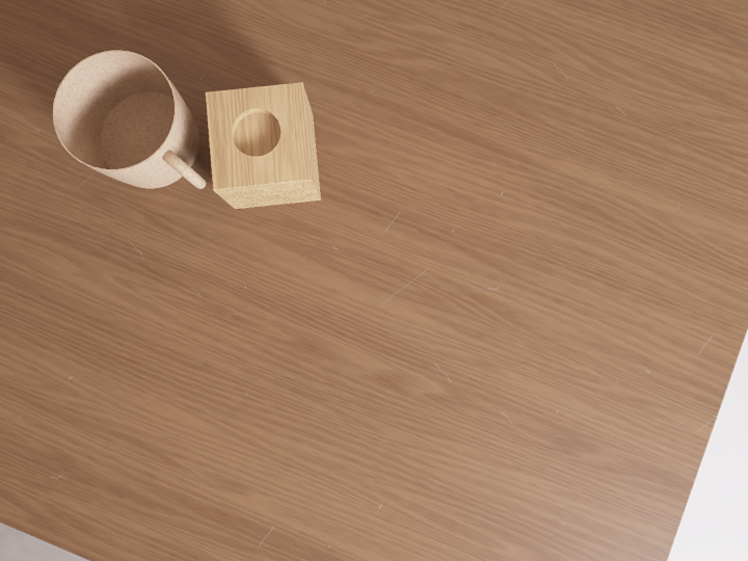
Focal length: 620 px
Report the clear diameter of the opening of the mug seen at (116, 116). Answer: Approx. 3.8 in
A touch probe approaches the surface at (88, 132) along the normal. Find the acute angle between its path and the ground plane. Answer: Approx. 5 degrees
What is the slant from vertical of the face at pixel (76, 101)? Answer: Approx. 3 degrees
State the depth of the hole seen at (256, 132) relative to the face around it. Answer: Approx. 0.4 in
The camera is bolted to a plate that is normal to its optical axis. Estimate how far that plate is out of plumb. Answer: Approx. 85 degrees
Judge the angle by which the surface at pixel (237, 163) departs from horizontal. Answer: Approx. 0 degrees
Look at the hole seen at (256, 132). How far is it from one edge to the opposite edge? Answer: Approx. 1.5 in
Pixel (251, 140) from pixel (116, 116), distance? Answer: Approx. 6.0 in
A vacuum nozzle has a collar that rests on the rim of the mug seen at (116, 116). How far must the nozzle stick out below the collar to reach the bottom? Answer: Approx. 2.8 in
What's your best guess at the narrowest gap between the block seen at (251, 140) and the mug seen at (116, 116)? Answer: Approx. 0.6 in
